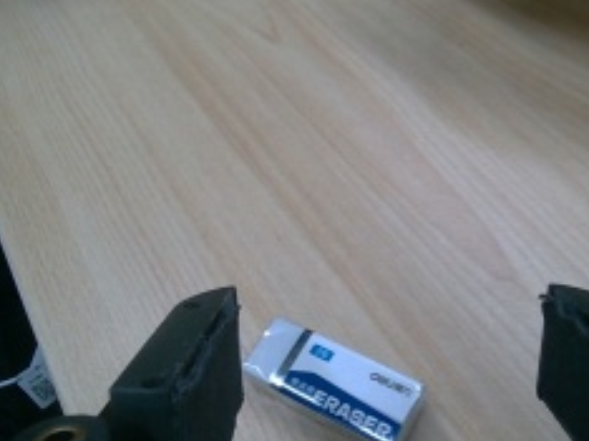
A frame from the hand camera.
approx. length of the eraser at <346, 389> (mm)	42
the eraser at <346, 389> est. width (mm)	17
